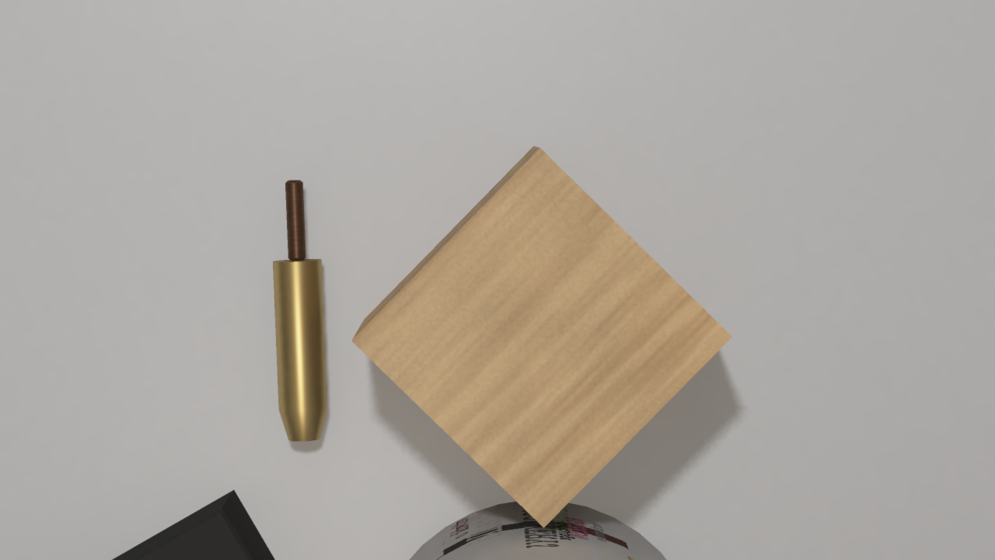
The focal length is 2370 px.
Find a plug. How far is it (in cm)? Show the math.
Position in the image: (299, 329)
Edges: (293, 180), (304, 440)
Span in pixels = √((304 - 293)² + (440 - 180)²) = 260 px
Actual span ≈ 5.8 cm
Distance = focal length × actual span / span in pixels = 2370 × 5.8 / 260 = 52.9 cm
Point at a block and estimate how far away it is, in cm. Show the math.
Position in the image: (539, 336)
Edges: (442, 240), (637, 432)
Span in pixels = √((637 - 442)² + (432 - 240)²) = 274 px
Actual span ≈ 5.6 cm
Distance = focal length × actual span / span in pixels = 2370 × 5.6 / 274 = 48.4 cm
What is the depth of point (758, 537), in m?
0.542
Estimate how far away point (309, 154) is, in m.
0.536
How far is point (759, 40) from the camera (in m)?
0.535
